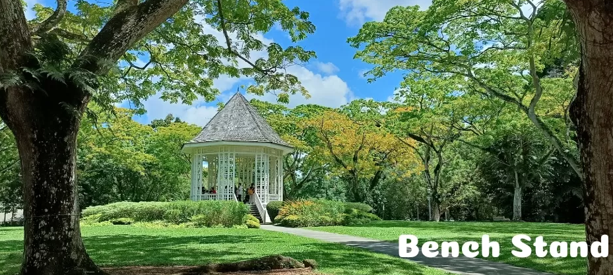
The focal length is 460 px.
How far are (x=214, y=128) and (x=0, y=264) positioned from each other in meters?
15.9

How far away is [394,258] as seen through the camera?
8.28 m

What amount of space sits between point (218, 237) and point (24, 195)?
26.4 feet

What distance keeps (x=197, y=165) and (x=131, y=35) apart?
716 inches

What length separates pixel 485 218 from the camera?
105ft

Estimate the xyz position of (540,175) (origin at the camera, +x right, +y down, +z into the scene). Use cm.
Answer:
(1355, 221, 2682)

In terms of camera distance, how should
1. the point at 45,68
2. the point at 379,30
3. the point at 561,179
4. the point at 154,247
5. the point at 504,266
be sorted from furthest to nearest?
the point at 561,179 → the point at 379,30 → the point at 154,247 → the point at 504,266 → the point at 45,68

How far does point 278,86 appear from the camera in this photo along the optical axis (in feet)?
30.2

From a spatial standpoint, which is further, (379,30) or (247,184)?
(247,184)

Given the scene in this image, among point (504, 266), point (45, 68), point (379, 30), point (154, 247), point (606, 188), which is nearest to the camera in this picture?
point (606, 188)

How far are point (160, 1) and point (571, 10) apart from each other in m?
4.51

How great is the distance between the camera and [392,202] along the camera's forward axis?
32.4 meters

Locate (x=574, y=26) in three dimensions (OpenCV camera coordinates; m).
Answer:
(2.21, -0.92, 3.81)

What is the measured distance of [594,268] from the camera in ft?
11.3

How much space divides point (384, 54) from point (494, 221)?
13786 millimetres

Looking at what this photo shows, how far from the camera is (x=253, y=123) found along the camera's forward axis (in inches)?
927

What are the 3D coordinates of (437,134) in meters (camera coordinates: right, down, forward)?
(7.56, -0.15, 26.66)

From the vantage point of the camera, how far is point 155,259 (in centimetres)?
808

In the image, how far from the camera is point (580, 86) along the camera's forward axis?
357cm

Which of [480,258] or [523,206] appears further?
[523,206]

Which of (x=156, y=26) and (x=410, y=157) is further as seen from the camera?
(x=410, y=157)

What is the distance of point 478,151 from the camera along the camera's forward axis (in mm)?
31922

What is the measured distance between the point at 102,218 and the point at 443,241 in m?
14.5
